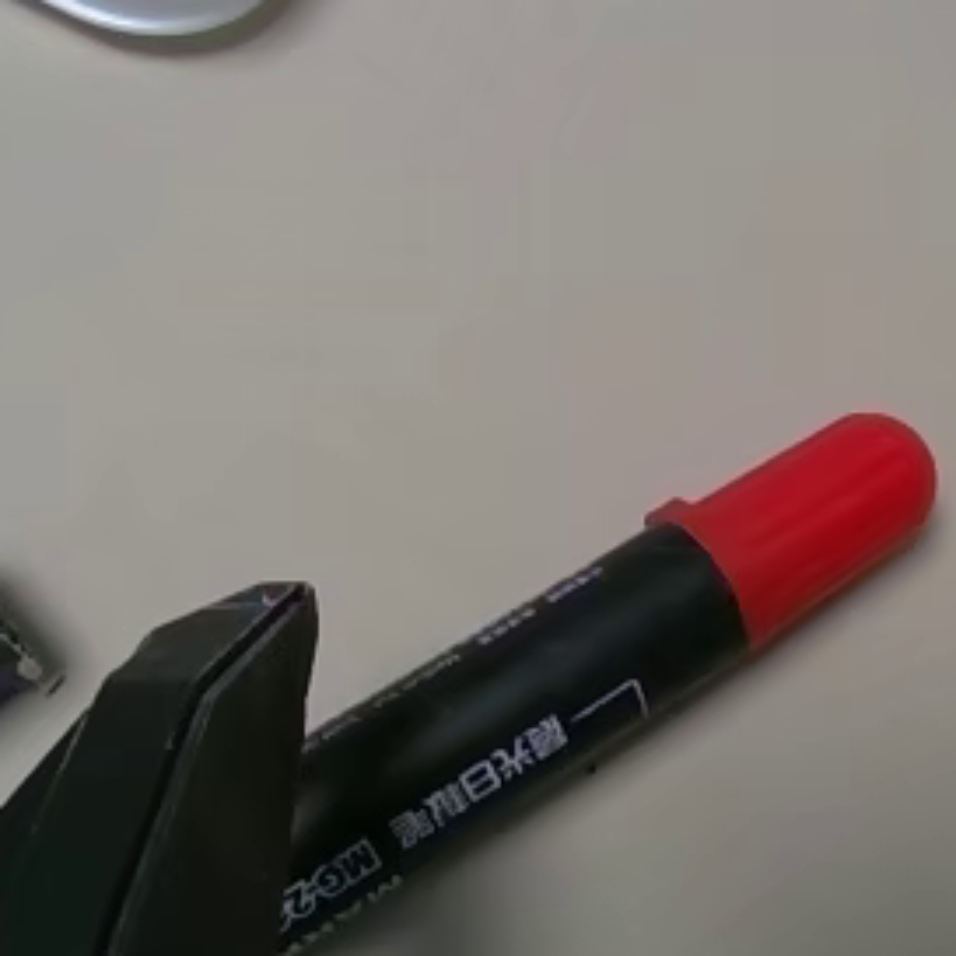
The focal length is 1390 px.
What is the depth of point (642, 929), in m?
0.16
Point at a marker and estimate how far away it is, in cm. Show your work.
Position in the image: (590, 681)
Endpoints: (534, 596), (629, 743)
Size in the image = √((629 - 534)² + (743 - 596)²) = 175 px
Real size ≈ 2.0 cm
Depth = focal length · real size / size in the image = 1390 · 2.0 / 175 = 15.9 cm
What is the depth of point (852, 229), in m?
0.18
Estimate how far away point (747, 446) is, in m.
0.18
